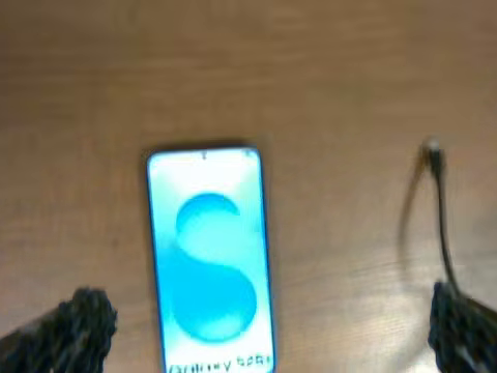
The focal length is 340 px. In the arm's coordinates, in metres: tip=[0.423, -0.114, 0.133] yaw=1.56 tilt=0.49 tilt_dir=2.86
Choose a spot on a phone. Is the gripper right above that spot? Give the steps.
Phone: at (211, 258)
Going straight down, the gripper lands at: (244, 240)
Offset right in the image ~ -0.021 m
Offset up in the image ~ -0.012 m
Image right, in the arm's axes = (cos(yaw), sin(yaw)) = (cos(1.56), sin(1.56)) = (0.011, 1.000)
Image up, in the arm's axes = (-sin(yaw), cos(yaw)) = (-1.000, 0.011)
Move = offset right * image right + offset up * image up = -0.021 * (0.011, 1.000) + (-0.012) * (-1.000, 0.011) = (0.012, -0.021) m
New position = tip + move = (0.423, -0.114) + (0.012, -0.021) = (0.435, -0.135) m
Distance to move = sqrt(0.012**2 + (-0.021)**2) = 0.024 m
Lined up (within 0.02 m)? 0.024 >= 0.02, so no
